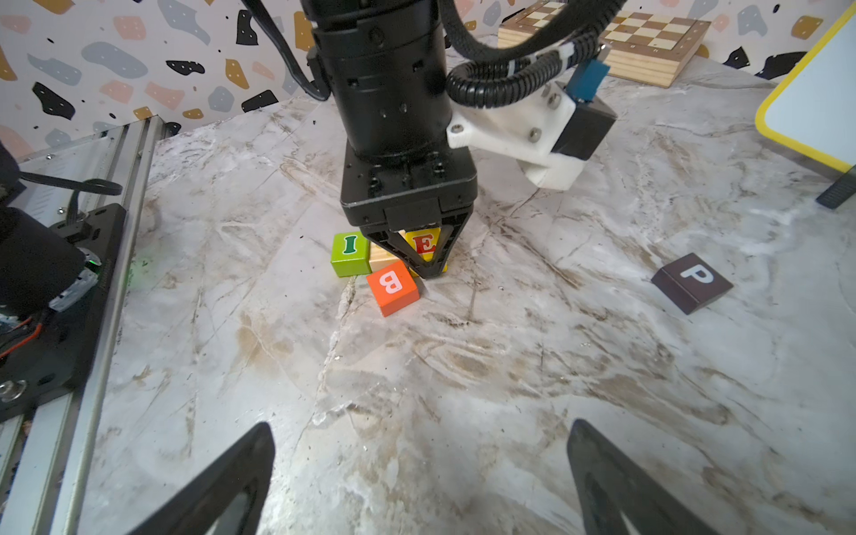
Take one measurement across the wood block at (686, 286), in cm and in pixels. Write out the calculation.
Real size ≈ 3.3 cm
Edges: (673, 301), (708, 265)
Apparent size = √((708 − 673)² + (301 − 265)²) = 50 px
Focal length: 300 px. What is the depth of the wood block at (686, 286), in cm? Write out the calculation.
Distance from the camera = focal length × real size ÷ apparent size = 300 × 3.3 ÷ 50 = 19.8 cm
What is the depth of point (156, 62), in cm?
42.0
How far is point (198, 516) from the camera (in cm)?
6.4
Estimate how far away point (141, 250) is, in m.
0.287
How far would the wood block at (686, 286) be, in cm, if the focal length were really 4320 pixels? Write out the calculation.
Distance from the camera = focal length × real size ÷ apparent size = 4320 × 3.3 ÷ 50 = 285.1 cm
